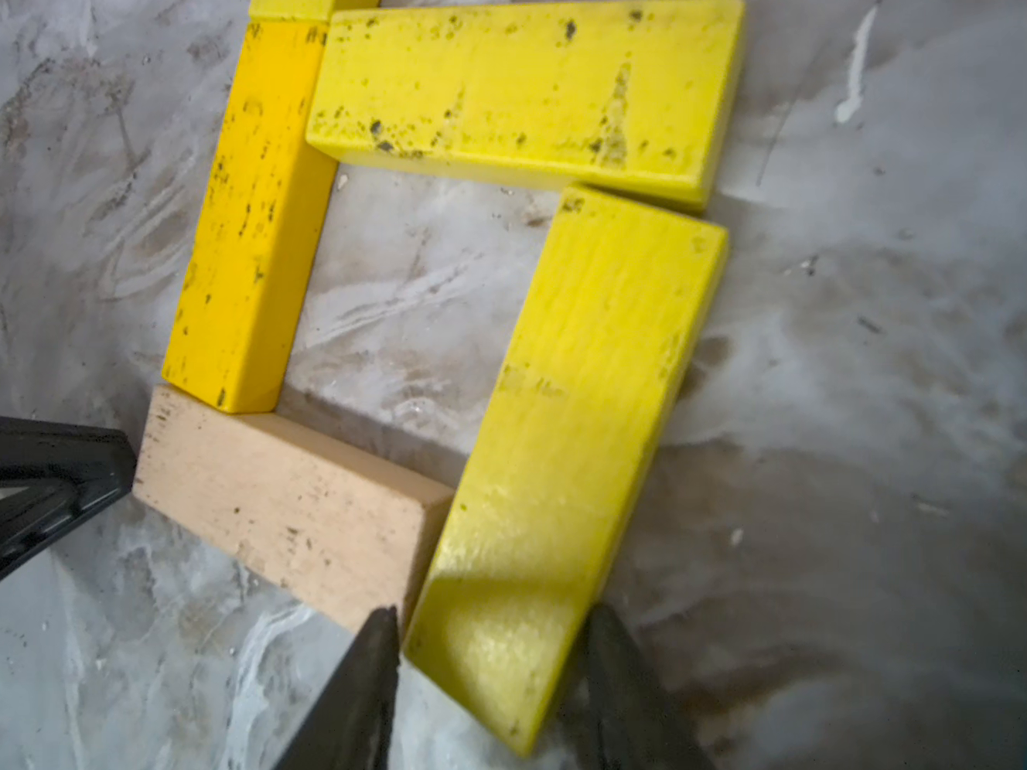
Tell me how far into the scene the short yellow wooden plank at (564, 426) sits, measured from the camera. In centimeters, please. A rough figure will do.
9 centimeters
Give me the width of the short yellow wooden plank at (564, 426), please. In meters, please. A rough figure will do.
0.03 meters
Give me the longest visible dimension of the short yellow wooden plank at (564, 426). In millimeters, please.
88 millimeters
